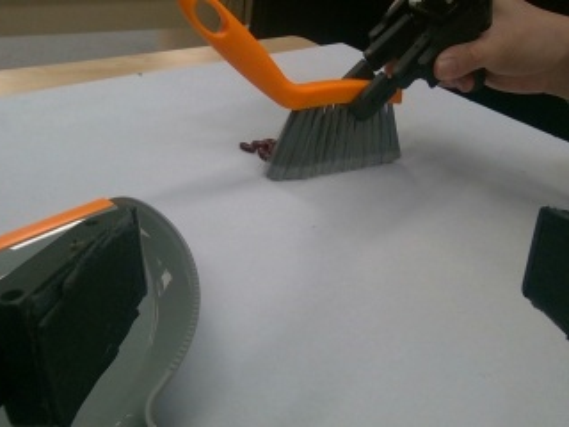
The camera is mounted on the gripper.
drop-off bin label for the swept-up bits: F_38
> The small beans @ (258, 148) — depth?
approx. 35.5 cm
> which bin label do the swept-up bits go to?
The swept-up bits go to the bin labelled F_38.
> Looking at this photo, what's the depth of the surface at (214, 264)?
approx. 24.1 cm
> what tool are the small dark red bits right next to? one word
brush
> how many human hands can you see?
just one
> Is the surface at (312, 68) less than 100 cm out from the lens?
yes
> Which one is more distant from the lens: the surface at (543, 367) or the surface at (546, 86)?
the surface at (546, 86)
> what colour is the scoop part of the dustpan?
grey
